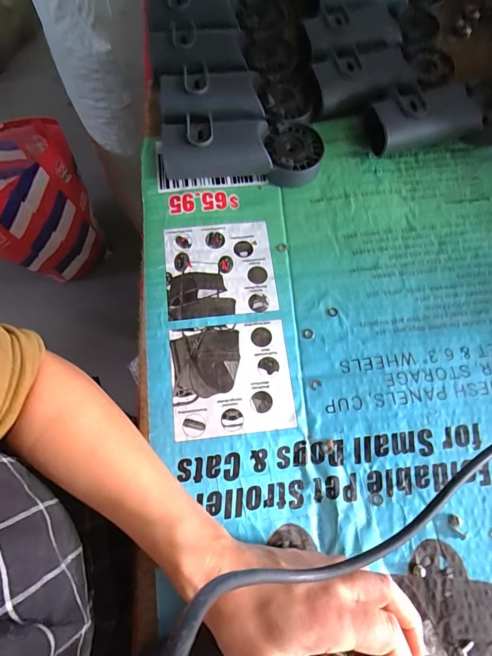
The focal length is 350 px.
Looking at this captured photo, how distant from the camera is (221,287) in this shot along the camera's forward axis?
34.1 cm

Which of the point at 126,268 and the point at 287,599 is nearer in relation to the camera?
the point at 287,599

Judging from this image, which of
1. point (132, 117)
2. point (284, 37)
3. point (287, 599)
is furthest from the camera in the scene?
point (132, 117)

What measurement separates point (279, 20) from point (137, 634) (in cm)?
61.2

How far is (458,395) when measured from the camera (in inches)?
12.00

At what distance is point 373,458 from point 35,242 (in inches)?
40.33

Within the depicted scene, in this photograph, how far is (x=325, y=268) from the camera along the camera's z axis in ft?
1.136

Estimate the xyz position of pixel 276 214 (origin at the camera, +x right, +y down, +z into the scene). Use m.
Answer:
(0.032, -0.118, 0.370)

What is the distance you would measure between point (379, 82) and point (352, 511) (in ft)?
1.384

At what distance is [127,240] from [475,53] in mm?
969

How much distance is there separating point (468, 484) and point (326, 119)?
383 millimetres

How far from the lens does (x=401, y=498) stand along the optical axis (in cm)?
28.1

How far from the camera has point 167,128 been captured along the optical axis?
0.364 meters

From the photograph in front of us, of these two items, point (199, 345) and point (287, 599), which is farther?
point (199, 345)

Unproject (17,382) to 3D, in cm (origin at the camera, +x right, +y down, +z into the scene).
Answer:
(-14.5, 3.5, 22.4)

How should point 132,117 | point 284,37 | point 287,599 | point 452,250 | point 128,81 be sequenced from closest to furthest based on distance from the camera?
point 287,599 < point 452,250 < point 284,37 < point 128,81 < point 132,117

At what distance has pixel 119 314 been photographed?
1.180 metres

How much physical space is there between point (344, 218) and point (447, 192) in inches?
4.57

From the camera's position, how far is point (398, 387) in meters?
0.308

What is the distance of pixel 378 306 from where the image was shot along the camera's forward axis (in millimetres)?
331

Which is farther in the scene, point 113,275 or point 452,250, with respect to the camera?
point 113,275

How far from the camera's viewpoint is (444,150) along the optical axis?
1.276 feet

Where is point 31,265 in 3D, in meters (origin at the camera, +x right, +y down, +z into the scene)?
(-0.618, -0.180, 1.026)
